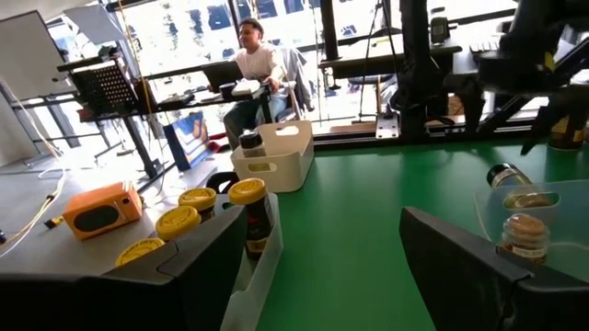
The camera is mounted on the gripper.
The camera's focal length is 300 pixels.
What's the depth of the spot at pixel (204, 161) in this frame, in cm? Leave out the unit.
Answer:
305.6
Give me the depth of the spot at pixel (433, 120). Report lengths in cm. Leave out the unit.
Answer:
71.1
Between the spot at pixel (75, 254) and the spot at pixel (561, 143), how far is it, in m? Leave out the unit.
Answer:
2.580
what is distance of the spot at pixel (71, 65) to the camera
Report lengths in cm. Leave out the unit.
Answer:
216.1
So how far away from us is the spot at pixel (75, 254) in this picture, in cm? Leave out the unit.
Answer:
202.6
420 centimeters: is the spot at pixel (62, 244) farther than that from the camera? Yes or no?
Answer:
No
